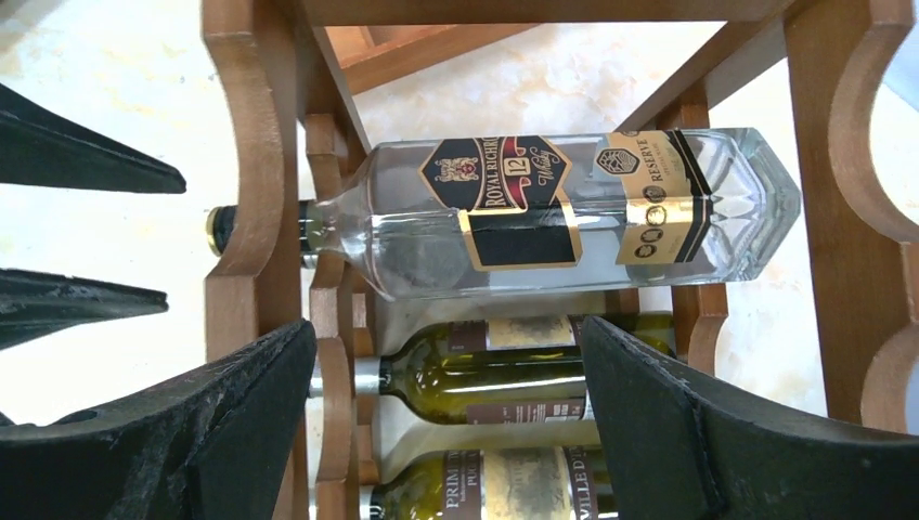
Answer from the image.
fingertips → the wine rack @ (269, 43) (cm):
10.5
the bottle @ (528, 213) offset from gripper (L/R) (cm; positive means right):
+3.3
